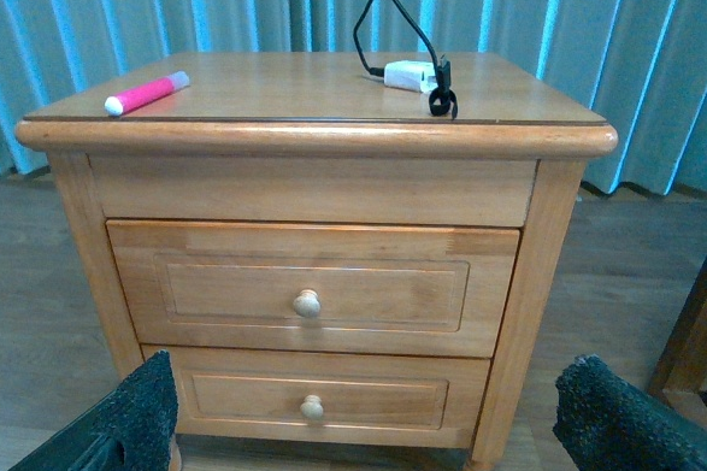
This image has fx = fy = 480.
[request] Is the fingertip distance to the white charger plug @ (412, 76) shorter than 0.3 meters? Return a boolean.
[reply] False
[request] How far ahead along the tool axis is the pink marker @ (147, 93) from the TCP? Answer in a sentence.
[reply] For the fingertips to be even with the pink marker @ (147, 93), the arm must advance 14 inches.
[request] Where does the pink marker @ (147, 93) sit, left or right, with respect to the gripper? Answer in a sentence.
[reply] In this image, the pink marker @ (147, 93) sits on the gripper's left.
